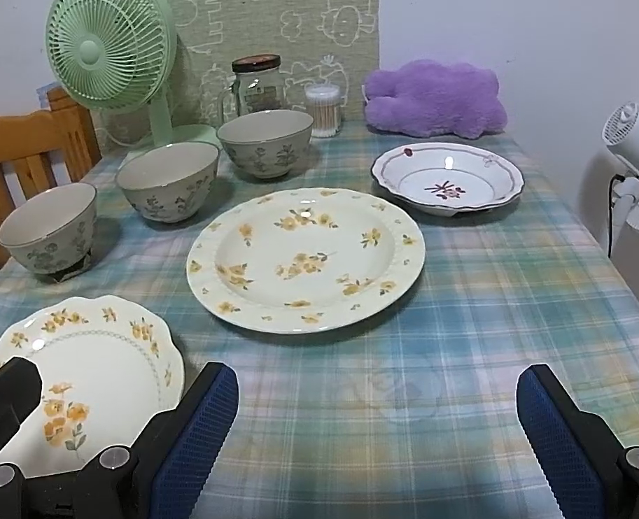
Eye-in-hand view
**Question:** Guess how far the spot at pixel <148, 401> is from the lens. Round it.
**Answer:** 27 centimeters

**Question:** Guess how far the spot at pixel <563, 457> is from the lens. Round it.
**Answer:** 8 centimeters

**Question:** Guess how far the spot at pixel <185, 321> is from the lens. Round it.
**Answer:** 36 centimeters

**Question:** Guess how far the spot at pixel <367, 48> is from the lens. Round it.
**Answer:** 66 centimeters

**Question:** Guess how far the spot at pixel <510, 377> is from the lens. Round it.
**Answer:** 28 centimeters

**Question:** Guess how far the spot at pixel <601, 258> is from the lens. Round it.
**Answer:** 37 centimeters

